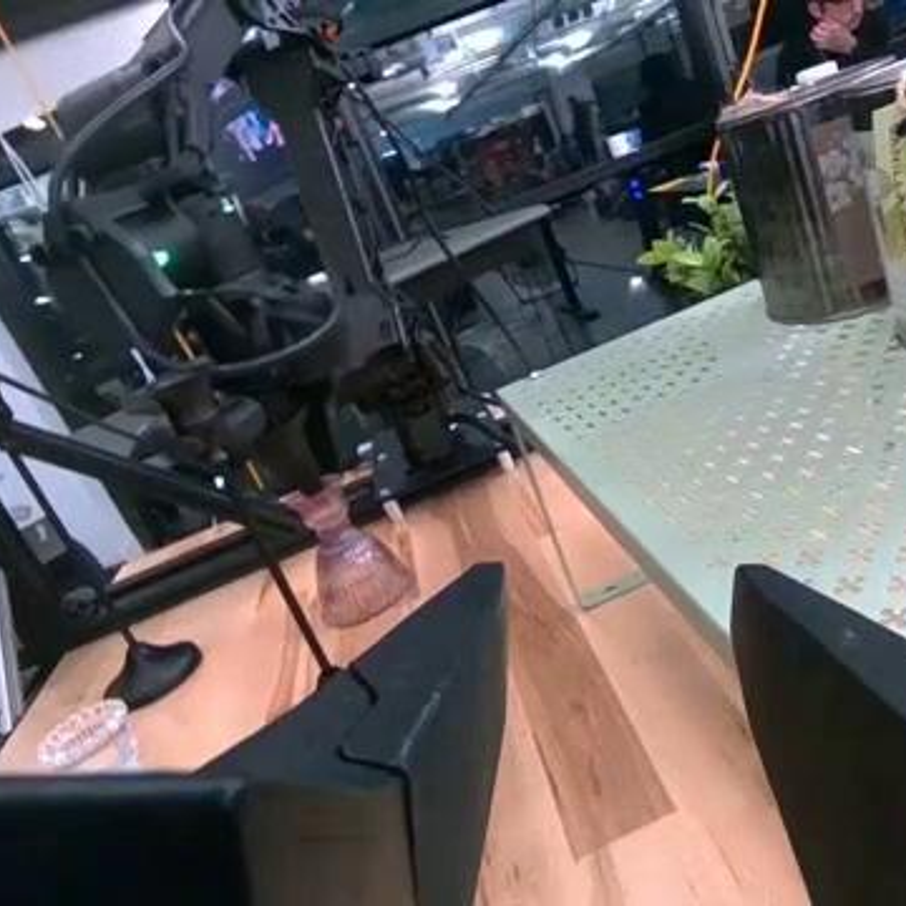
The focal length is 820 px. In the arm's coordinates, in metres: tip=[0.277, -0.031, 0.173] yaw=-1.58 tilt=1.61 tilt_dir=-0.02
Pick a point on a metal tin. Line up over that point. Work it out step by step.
Metal tin: at (796, 174)
Spot straight below the gripper: (747, 866)
Gap right in the image ≈ 0.097 m
Gap up in the image ≈ 0.245 m
Image right, in the arm's axes = (cos(yaw), sin(yaw)) = (cos(-1.58), sin(-1.58)) = (-0.009, -1.000)
Image up, in the arm's axes = (-sin(yaw), cos(yaw)) = (1.000, -0.009)
Move = gap right * image right + gap up * image up = 0.097 * (-0.009, -1.000) + 0.245 * (1.000, -0.009) = (0.244, -0.099) m
New position = tip + move = (0.277, -0.031) + (0.244, -0.099) = (0.521, -0.130) m
Distance to move = sqrt(0.244^2 + (-0.099)^2) = 0.263 m
Lined up to begin with (within 0.02 m)? 0.263 >= 0.02, so no
